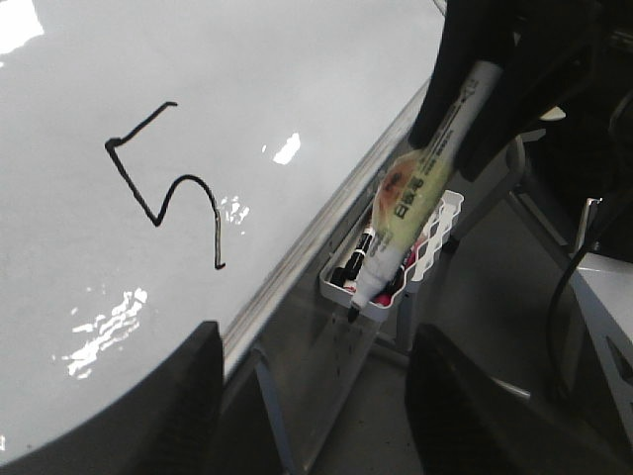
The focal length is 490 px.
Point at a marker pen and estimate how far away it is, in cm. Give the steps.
Location: (413, 183)
Endpoints: (357, 283), (486, 61)
Apparent size = sqrt((486 - 357)^2 + (283 - 61)^2) = 257 px
Actual size: about 10.9 cm
Depth = focal length * actual size / apparent size = 490 * 10.9 / 257 = 20.8 cm
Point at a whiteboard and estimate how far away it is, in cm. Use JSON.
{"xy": [287, 88], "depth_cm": 41.6}
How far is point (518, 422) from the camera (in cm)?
7.4
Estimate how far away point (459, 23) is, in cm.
20.1
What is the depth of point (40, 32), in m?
0.299
